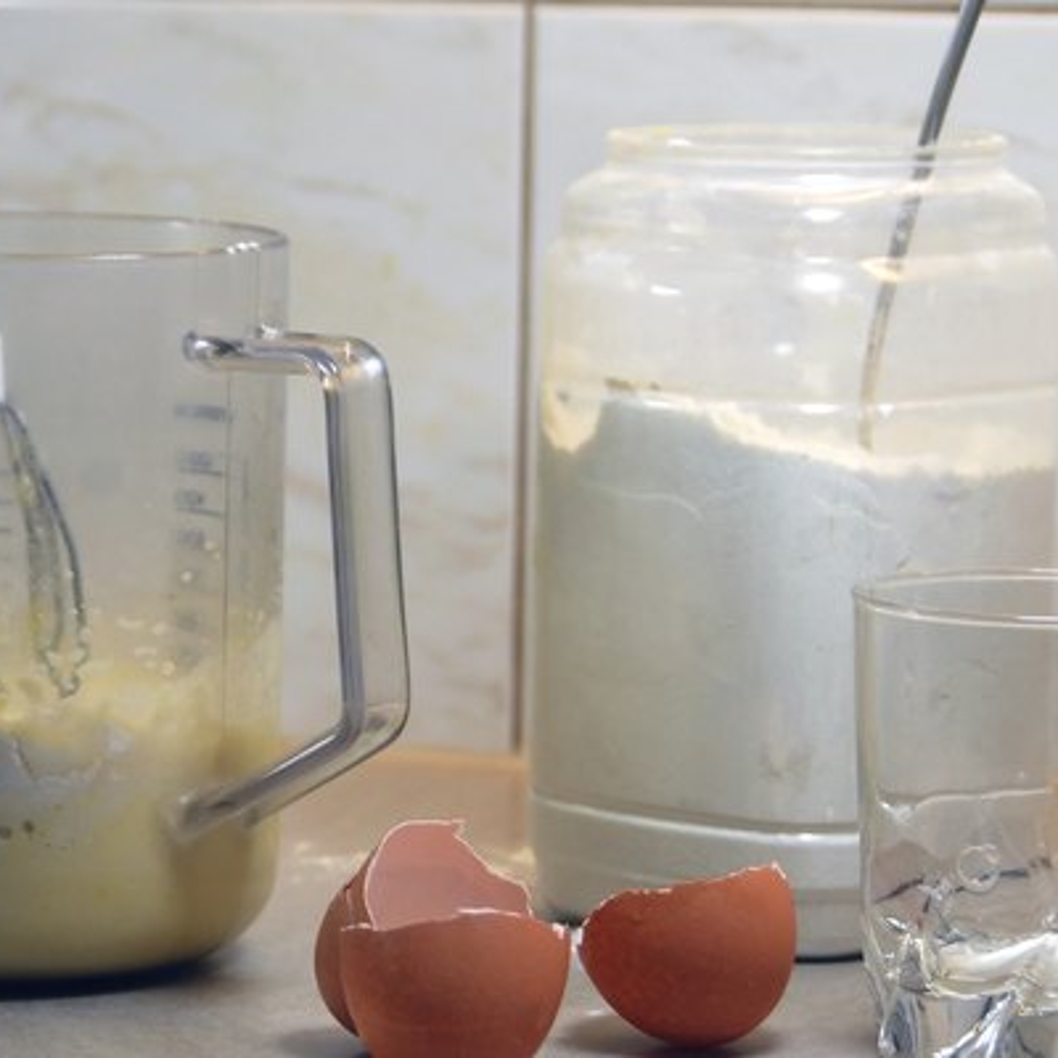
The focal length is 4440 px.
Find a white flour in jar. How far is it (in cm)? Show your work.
Location: (739, 622)
Edge pixels: (543, 897), (903, 411)
Size in pixels = √((903 − 543)² + (897 − 411)²) = 605 px
True size ≈ 13.6 cm
Distance from the camera = focal length × true size ÷ size in pixels = 4440 × 13.6 ÷ 605 = 99.8 cm
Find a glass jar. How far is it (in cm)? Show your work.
Location: (760, 477)
Edge pixels: (641, 882), (871, 128)
Size in pixels = √((871 − 641)² + (882 − 128)²) = 788 px
True size ≈ 17.8 cm
Distance from the camera = focal length × true size ÷ size in pixels = 4440 × 17.8 ÷ 788 = 100.3 cm
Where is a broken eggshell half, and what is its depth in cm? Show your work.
Location: (694, 956)
Edge pixels: (585, 974), (797, 932)
Size in pixels = √((797 − 585)² + (974 − 932)²) = 216 px
True size ≈ 4.5 cm
Distance from the camera = focal length × true size ÷ size in pixels = 4440 × 4.5 ÷ 216 = 92.5 cm
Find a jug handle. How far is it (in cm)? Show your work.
Location: (353, 567)
Edge pixels: (321, 784), (342, 339)
Size in pixels = √((342 − 321)² + (784 − 339)²) = 445 px
True size ≈ 9.5 cm
Distance from the camera = focal length × true size ÷ size in pixels = 4440 × 9.5 ÷ 445 = 94.8 cm
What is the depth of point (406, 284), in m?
1.193
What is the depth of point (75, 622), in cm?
94.0
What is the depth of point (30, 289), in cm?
93.3
